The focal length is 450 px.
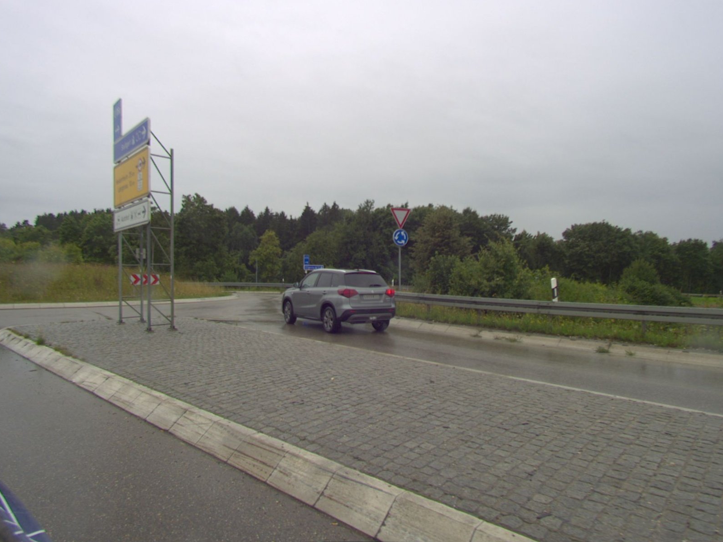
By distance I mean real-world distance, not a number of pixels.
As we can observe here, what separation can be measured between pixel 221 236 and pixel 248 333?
2057 inches

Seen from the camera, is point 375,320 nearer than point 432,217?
Yes

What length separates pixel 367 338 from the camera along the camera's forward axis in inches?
427

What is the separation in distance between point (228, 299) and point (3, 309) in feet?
36.6

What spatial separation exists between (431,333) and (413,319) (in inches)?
27.1

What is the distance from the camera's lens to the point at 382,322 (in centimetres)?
1174

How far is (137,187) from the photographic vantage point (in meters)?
9.57

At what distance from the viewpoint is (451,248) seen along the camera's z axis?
1186 inches

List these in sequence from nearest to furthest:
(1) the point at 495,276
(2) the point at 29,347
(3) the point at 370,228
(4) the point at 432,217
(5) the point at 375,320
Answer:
(2) the point at 29,347, (5) the point at 375,320, (1) the point at 495,276, (4) the point at 432,217, (3) the point at 370,228

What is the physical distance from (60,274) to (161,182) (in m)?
16.6

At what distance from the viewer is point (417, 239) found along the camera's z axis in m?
64.2

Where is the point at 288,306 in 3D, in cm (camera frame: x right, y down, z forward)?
(-217, 104, 1343)

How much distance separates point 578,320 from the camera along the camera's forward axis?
1126 centimetres

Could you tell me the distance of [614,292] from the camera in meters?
13.7

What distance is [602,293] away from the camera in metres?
14.6

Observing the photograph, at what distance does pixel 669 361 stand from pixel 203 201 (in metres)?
55.6

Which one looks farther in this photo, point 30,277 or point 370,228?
point 370,228

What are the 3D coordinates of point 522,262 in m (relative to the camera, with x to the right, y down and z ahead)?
(6.11, -0.33, 17.17)

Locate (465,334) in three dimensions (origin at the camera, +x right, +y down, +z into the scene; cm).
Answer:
(266, 156, 1154)

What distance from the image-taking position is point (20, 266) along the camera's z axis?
21.3 metres

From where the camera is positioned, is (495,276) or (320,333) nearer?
(320,333)

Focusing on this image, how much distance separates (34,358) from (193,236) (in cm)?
4964

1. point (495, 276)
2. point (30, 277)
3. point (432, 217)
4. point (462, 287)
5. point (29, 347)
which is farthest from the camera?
point (432, 217)
